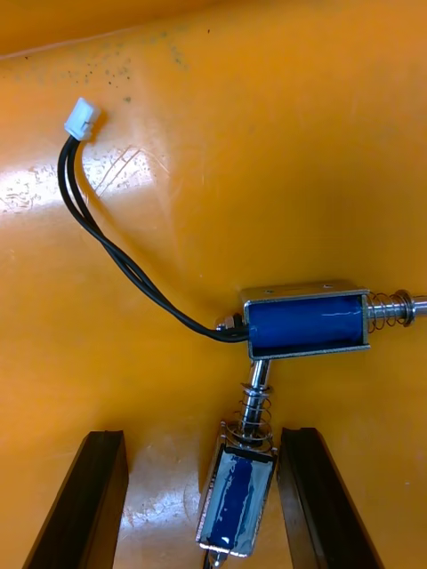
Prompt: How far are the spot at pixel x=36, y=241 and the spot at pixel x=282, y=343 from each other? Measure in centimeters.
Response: roughly 6.9 centimeters

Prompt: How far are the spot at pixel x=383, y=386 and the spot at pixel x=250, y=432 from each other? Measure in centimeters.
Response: roughly 4.1 centimeters

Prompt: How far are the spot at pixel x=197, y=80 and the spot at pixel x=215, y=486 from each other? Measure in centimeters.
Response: roughly 10.4 centimeters

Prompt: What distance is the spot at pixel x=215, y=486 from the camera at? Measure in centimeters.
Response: It's 9.1 centimeters away.

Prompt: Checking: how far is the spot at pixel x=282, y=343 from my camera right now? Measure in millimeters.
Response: Somewhere near 85 millimeters.

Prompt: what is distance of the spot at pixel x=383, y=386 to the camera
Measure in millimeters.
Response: It's about 99 millimeters away.

